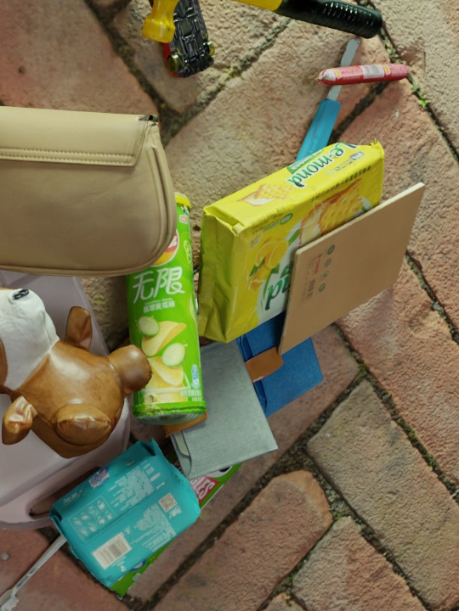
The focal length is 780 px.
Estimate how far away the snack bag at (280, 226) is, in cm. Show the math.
Edges: (377, 142), (200, 335)
True size ≈ 27.5 cm
Size in pixels = √((377 − 200)² + (335 − 142)²) = 262 px
Distance from the camera = focal length × true size ÷ size in pixels = 780 × 27.5 ÷ 262 = 81.9 cm
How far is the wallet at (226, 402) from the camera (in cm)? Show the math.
Edges: (202, 347), (244, 461)
True size ≈ 12.8 cm
Size in pixels = √((244 − 202)² + (461 − 347)²) = 121 px
Distance from the camera = focal length × true size ÷ size in pixels = 780 × 12.8 ÷ 121 = 82.5 cm
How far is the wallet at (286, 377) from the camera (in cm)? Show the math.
Edges: (266, 321), (296, 399)
True size ≈ 9.5 cm
Size in pixels = √((296 − 266)² + (399 − 321)²) = 84 px
Distance from the camera = focal length × true size ÷ size in pixels = 780 × 9.5 ÷ 84 = 88.2 cm
